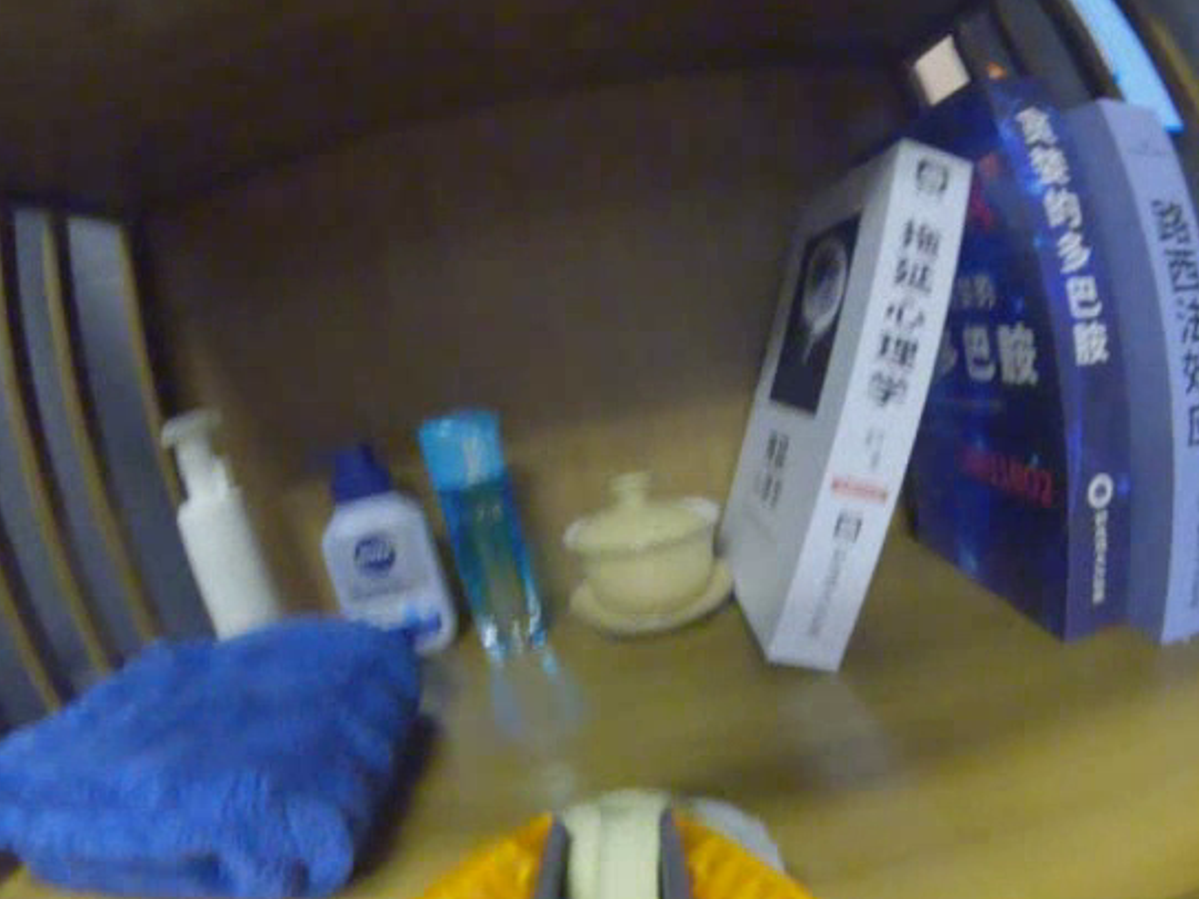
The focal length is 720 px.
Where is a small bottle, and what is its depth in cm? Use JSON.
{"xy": [383, 562], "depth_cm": 38.8}
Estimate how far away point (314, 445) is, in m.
0.440
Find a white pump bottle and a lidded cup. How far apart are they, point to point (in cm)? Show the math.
White pump bottle: at (221, 526), depth ≈ 37.4 cm
Lidded cup: at (645, 555), depth ≈ 34.6 cm
Offset in the image plane ≈ 24.2 cm
Depth offset = 37.4 − 34.6 = 2.8 cm
Total distance = √(offset in the image plane² + depth offset²) = √(24.2² + 2.8²) = 24.4 cm
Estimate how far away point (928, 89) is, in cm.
33.8
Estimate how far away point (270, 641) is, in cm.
28.3
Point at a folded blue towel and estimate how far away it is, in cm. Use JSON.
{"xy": [193, 765], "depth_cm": 18.6}
